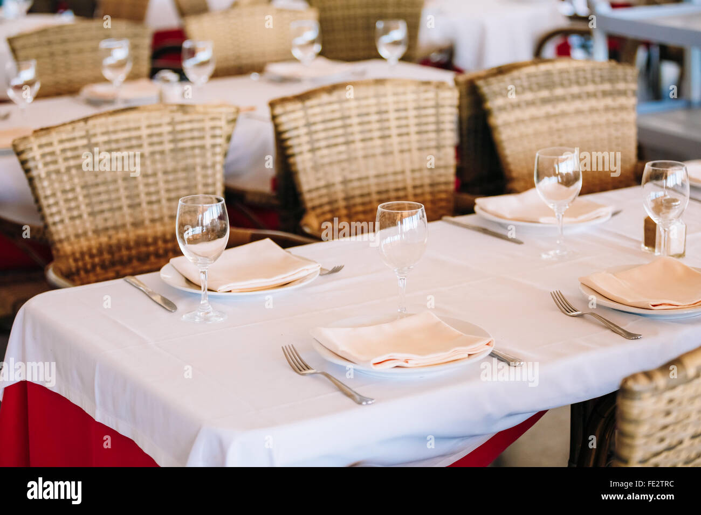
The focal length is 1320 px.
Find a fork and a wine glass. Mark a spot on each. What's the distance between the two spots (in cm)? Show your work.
Fork: pixel (309, 370), depth: about 176.1 cm
Wine glass: pixel (202, 244), depth: about 193.6 cm
Gap in the image plane: about 23.6 cm
Depth gap = 193.6 - 176.1 = 17.5 cm
Total distance = sqrt(gap in the image plane^2 + depth gap^2) = sqrt(23.6^2 + 17.5^2) = 29.4 cm
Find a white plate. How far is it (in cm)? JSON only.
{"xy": [403, 370], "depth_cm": 173.6}
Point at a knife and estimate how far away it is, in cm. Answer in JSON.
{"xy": [481, 230], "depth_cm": 235.9}
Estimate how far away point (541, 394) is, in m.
1.79
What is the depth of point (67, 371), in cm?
190.8
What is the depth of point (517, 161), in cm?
311.1
